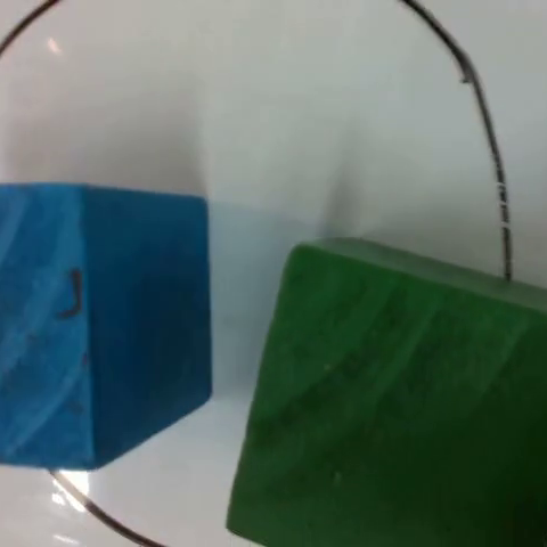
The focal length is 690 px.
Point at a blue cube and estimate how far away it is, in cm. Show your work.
Location: (95, 279)
Edge pixels: (94, 187), (94, 467)
Span in pixels = 467 − 187 = 280 px
Real span ≈ 4.8 cm
Depth = focal length × real span / span in pixels = 690 × 4.8 / 280 = 11.8 cm
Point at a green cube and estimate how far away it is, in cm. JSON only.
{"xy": [424, 390], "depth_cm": 10.8}
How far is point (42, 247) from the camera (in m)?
0.12
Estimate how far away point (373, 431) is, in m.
0.11
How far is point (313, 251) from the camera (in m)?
0.11
